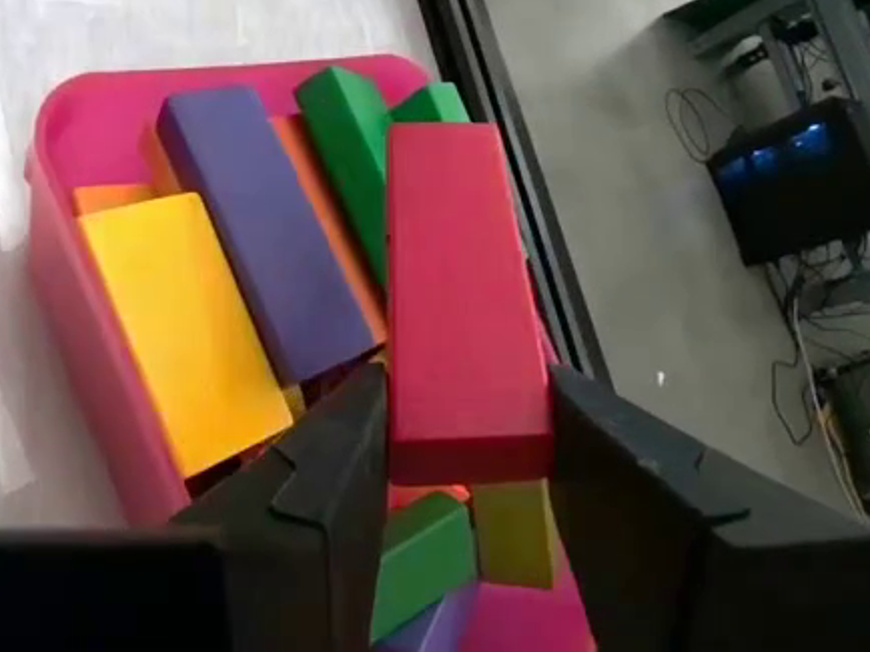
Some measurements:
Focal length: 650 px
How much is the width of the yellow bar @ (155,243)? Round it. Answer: Something like 3 cm.
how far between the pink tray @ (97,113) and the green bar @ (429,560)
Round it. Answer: Looks like 14 cm.
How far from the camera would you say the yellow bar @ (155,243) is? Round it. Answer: Somewhere near 15 cm.
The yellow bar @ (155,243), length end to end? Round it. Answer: Best guess, 6 cm.
